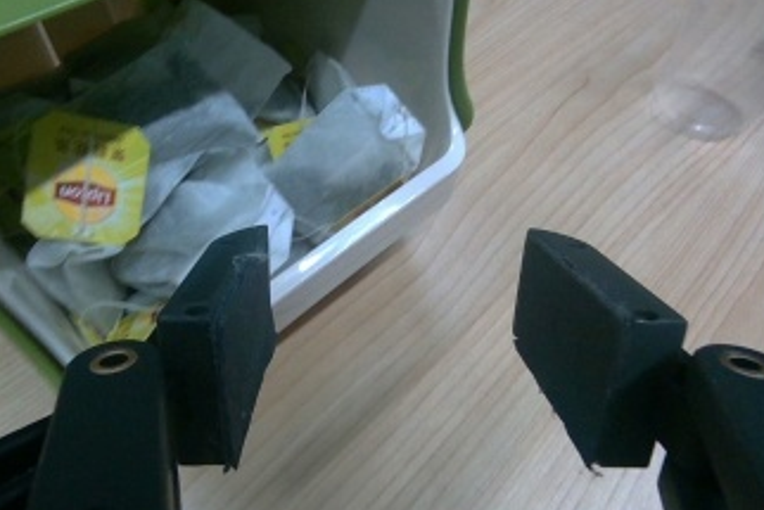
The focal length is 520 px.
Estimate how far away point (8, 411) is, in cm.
17.9
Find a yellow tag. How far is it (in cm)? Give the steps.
Position in the image: (88, 153)
Edges: (76, 240), (93, 120)
Span in the image = sqrt((93 - 76)^2 + (240 - 120)^2) = 121 px
Real span ≈ 3.2 cm
Depth = focal length * real span / span in the image = 520 * 3.2 / 121 = 13.8 cm
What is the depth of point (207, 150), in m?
0.159
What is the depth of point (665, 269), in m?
0.215
